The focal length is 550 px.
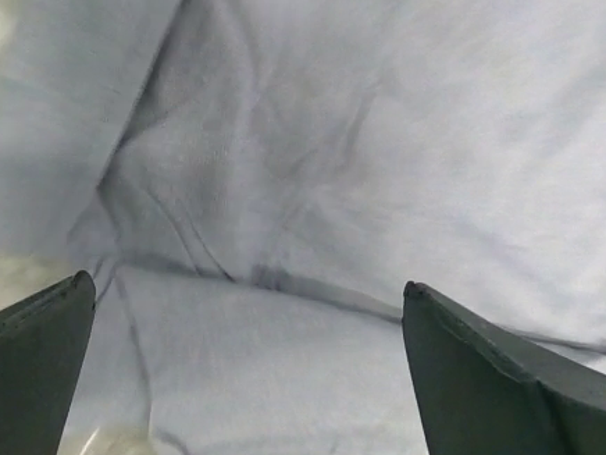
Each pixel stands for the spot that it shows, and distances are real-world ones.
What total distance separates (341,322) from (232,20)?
0.461 feet

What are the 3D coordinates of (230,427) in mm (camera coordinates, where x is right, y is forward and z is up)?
(-33, 246, -91)

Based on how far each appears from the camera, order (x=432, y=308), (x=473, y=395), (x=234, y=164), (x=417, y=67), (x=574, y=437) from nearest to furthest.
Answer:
(x=574, y=437)
(x=473, y=395)
(x=432, y=308)
(x=234, y=164)
(x=417, y=67)

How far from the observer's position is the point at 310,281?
0.782 ft

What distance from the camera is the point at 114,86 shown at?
0.553 ft

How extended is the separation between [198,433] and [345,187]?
12.8cm

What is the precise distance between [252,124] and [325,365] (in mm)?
123

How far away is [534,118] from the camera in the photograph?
257mm

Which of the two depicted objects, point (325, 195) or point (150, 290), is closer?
point (150, 290)

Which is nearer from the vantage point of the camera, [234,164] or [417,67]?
[234,164]

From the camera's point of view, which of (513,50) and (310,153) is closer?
(310,153)

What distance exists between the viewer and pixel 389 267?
25.1 centimetres

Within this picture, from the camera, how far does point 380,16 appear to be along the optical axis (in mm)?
207

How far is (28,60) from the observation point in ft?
0.504

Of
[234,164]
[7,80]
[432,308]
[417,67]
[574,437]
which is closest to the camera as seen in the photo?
[574,437]

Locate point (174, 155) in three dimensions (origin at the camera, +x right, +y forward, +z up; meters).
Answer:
(-0.045, 0.186, 0.025)

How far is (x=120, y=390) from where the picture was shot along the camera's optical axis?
21.6cm

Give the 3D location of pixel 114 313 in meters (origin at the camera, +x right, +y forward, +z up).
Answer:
(-0.071, 0.201, -0.033)

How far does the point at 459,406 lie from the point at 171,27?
13.6 cm

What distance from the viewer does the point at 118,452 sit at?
0.243 metres

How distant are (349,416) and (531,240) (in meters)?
0.130

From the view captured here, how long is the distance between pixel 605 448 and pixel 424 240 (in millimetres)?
193

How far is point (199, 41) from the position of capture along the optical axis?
176 millimetres
